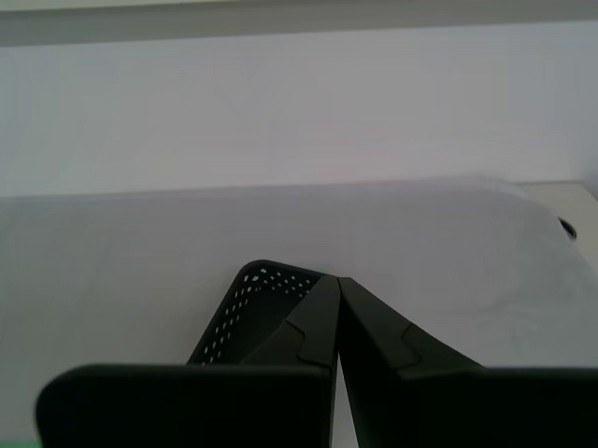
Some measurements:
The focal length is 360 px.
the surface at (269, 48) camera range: 42.6 centimetres
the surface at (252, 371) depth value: 3.5 centimetres
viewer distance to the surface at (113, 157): 53.3 centimetres
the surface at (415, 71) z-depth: 45.4 centimetres
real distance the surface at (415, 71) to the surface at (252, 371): 49.1 centimetres
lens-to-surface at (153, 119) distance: 48.7 centimetres
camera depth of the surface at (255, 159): 55.4 centimetres
